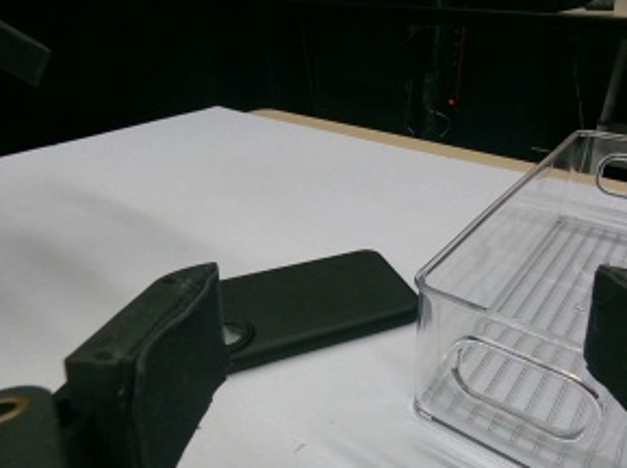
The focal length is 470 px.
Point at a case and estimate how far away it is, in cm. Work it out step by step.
Location: (313, 304)
Endpoints: (233, 324), (403, 282)
Span in pixels = √((403 − 233)² + (324 − 282)²) = 175 px
True span ≈ 10.5 cm
Distance = focal length × true span / span in pixels = 470 × 10.5 / 175 = 28.2 cm
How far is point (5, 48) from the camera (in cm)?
27.0
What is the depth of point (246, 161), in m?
0.516
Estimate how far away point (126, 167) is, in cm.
49.7
